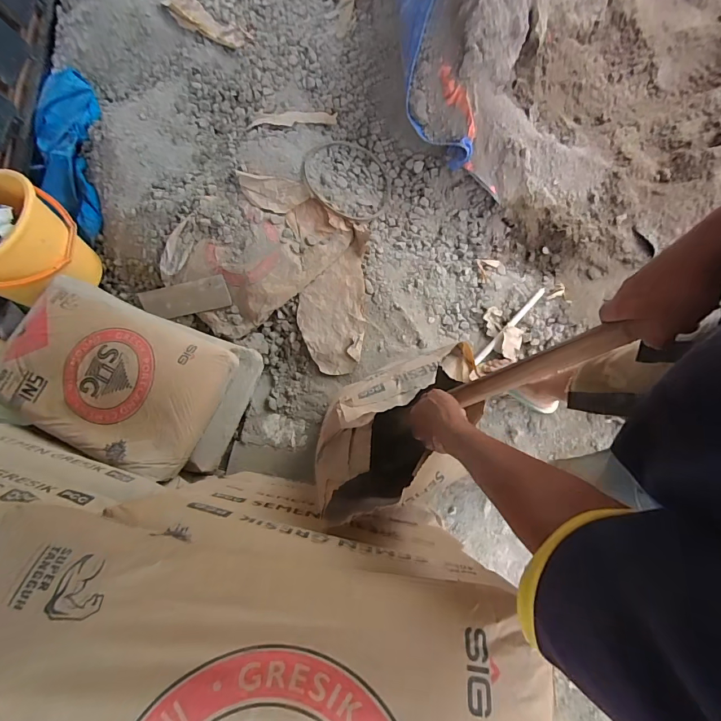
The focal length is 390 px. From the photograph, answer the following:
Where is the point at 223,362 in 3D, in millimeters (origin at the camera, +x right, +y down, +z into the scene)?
(-363, 5, 1046)

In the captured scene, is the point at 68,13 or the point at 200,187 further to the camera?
the point at 68,13

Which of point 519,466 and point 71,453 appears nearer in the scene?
point 519,466

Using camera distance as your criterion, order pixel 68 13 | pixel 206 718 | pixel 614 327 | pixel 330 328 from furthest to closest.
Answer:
pixel 68 13, pixel 330 328, pixel 614 327, pixel 206 718

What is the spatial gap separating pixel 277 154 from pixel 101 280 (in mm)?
817

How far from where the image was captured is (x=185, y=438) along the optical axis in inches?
39.98

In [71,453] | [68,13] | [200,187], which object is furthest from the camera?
[68,13]

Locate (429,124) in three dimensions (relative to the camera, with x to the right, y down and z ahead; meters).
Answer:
(0.222, -0.760, 1.269)

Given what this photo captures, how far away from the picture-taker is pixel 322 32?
1.52m

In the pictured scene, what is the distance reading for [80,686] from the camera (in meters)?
0.32

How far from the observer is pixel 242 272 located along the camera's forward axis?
49.23 inches

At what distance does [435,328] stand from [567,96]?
1106 millimetres

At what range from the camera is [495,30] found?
1110mm

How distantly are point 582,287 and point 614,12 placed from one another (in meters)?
1.24

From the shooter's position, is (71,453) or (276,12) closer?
(71,453)

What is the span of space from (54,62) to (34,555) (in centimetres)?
214.1

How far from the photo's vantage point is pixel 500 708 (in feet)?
1.07

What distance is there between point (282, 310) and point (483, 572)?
3.067ft

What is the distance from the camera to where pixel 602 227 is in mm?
1383

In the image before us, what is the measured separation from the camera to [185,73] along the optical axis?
1.58 meters

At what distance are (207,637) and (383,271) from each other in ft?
3.56

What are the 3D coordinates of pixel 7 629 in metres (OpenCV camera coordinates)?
(-0.300, 0.229, 0.335)

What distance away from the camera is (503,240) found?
4.579 ft
